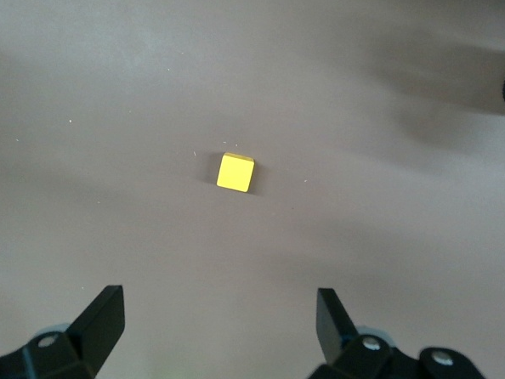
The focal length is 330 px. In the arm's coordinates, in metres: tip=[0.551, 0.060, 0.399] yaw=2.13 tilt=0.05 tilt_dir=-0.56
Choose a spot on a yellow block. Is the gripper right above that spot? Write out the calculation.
Yellow block: pixel (236, 166)
Where the gripper would land: (246, 183)
Gap right in the picture ≈ -0.015 m
Gap up in the picture ≈ 0.026 m
Picture right, in the arm's axes = (cos(yaw), sin(yaw)) = (cos(2.13), sin(2.13)) = (-0.531, 0.848)
Picture up, in the arm's axes = (-sin(yaw), cos(yaw)) = (-0.848, -0.531)
Move = gap right × picture right + gap up × picture up = -0.015 × (-0.531, 0.848) + 0.026 × (-0.848, -0.531) = (-0.014, -0.027) m
Goal = tip + move = (0.551, 0.060) + (-0.014, -0.027) = (0.537, 0.033) m
Length of the move = √((-0.014)² + (-0.027)²) = 0.030 m
Lined up (within 0.02 m)? 0.030 ≥ 0.02, so no
